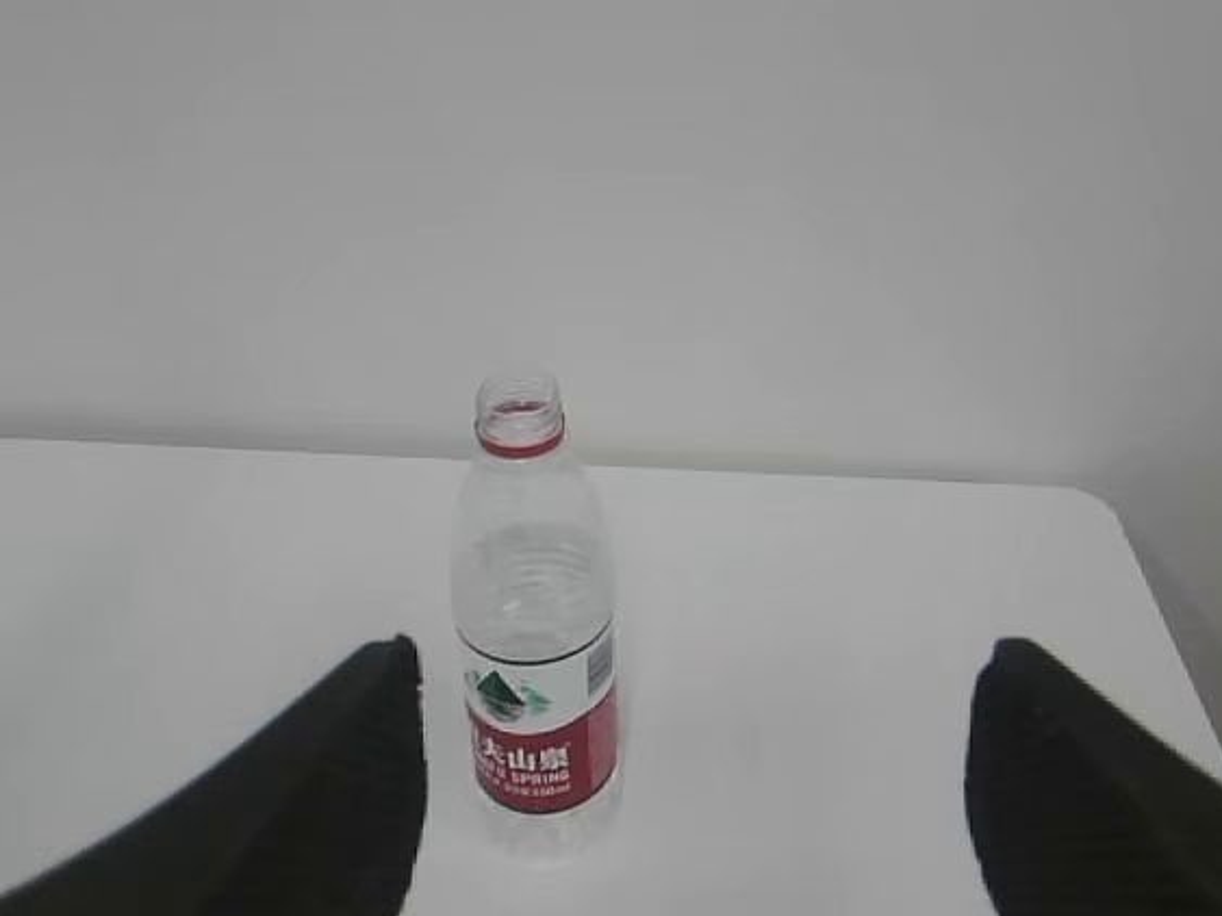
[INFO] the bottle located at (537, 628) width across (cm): 5.9
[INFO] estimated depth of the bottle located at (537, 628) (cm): 39.4
